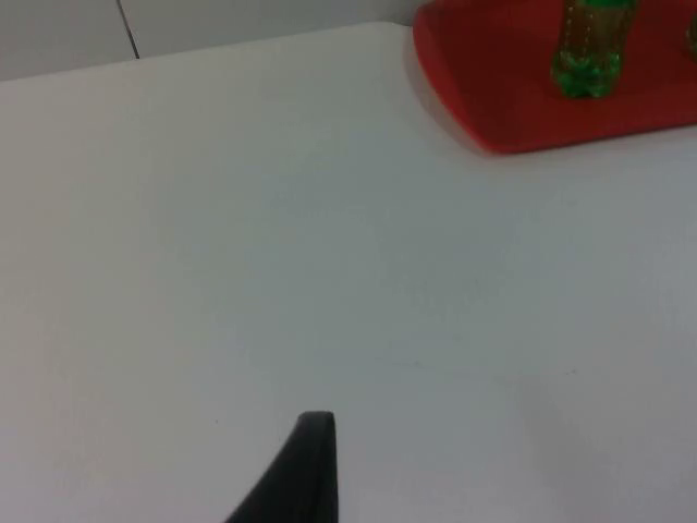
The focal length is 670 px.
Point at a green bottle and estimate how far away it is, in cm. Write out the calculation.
Location: (586, 62)
Edge pixels: (559, 40), (622, 52)
Apparent span = √((622 − 559)² + (52 − 40)²) = 64 px
Physical span ≈ 5.8 cm
Distance = focal length × physical span ÷ apparent span = 670 × 5.8 ÷ 64 = 60.7 cm
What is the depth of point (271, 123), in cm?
64.7
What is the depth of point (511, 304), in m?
0.496
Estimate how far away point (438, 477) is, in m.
0.414
